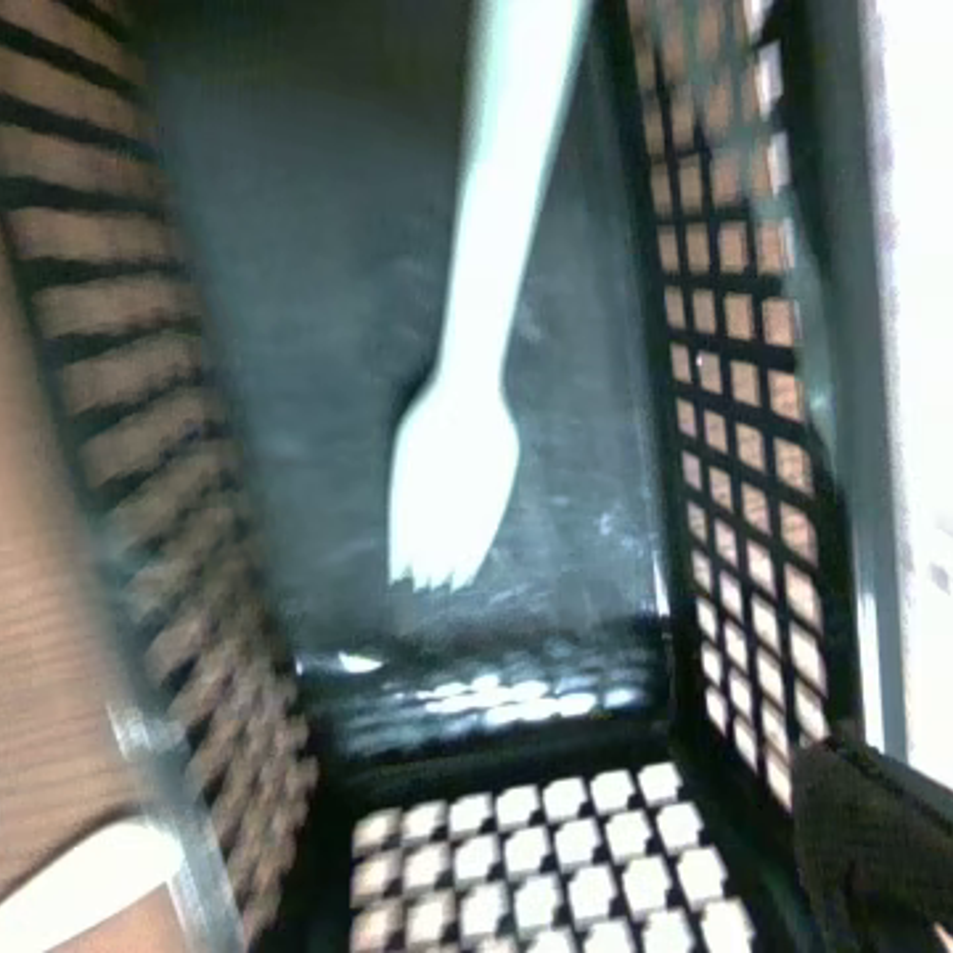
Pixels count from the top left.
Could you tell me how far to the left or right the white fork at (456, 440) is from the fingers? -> 21 mm to the right
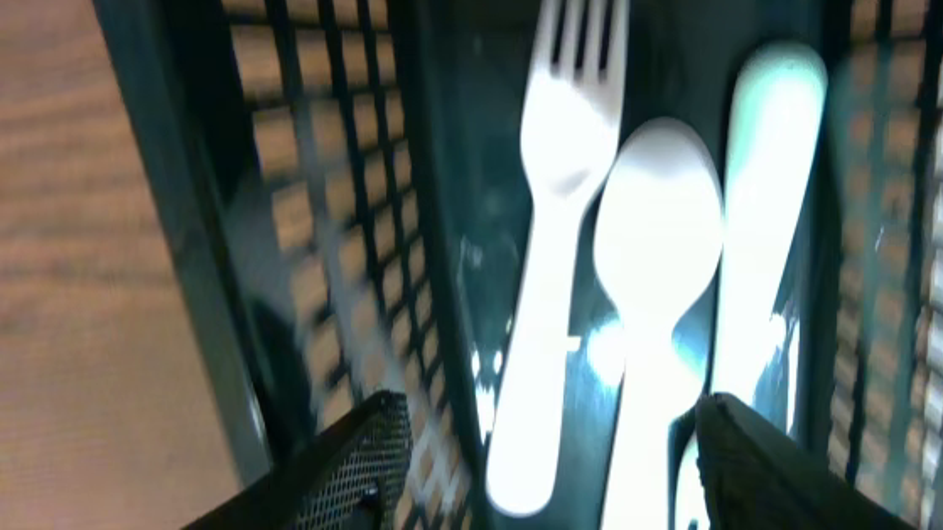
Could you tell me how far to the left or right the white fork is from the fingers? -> 8 mm to the right
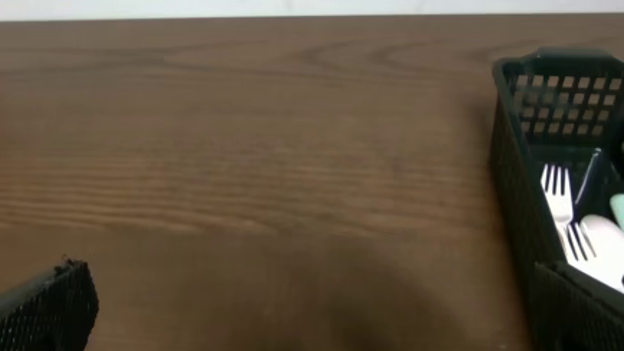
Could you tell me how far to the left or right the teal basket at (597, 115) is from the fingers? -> 247 mm to the right
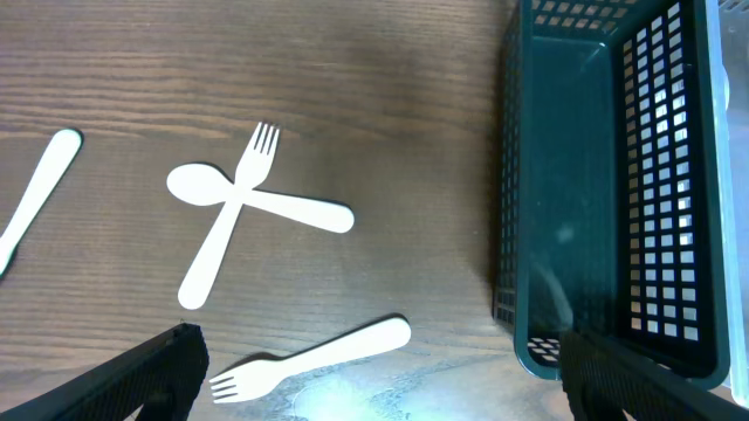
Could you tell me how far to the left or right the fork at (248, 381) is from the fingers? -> 99 mm to the left
